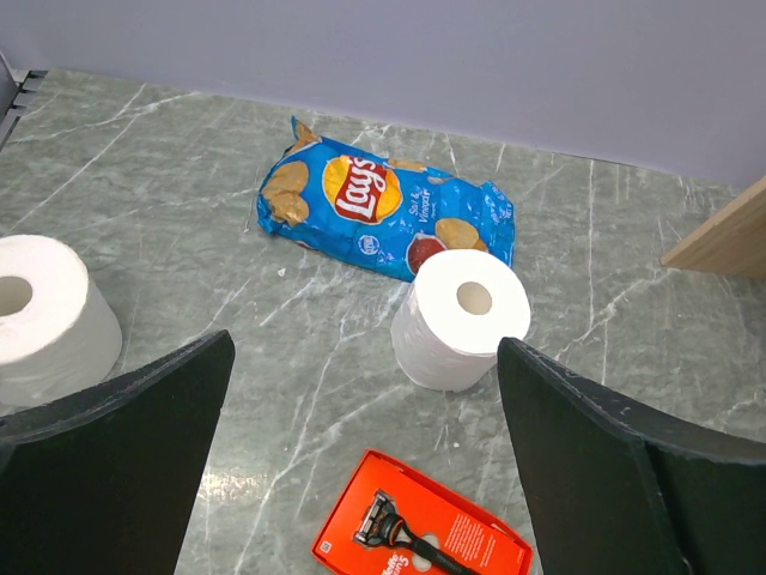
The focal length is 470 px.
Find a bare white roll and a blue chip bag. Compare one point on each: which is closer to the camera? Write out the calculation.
Bare white roll: pixel (467, 302), depth ≈ 44.3 cm
Blue chip bag: pixel (378, 215), depth ≈ 53.6 cm
Compare the depths: 44.3 < 53.6
Closer: bare white roll
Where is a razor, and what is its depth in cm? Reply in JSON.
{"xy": [384, 527], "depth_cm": 39.5}
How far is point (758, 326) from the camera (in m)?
0.628
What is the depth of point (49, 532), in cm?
7.0
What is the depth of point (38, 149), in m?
0.532
